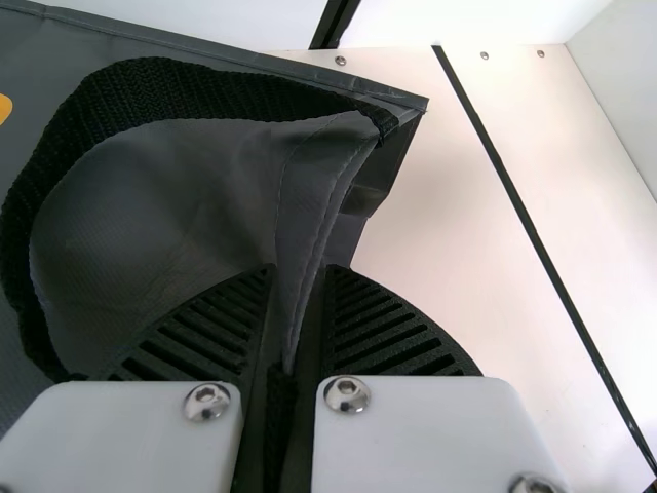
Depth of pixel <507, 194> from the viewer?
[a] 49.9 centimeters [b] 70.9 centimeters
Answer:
[a]
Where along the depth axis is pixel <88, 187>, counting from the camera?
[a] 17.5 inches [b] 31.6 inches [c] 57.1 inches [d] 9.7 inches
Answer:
[d]
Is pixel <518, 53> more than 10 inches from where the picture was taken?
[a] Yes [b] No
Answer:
[a]
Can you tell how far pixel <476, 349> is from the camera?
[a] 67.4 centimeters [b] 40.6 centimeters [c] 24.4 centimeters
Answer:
[b]
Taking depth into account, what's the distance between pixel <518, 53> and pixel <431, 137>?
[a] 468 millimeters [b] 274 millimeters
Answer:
[b]
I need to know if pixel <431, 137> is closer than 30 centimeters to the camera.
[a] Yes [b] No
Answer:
[b]
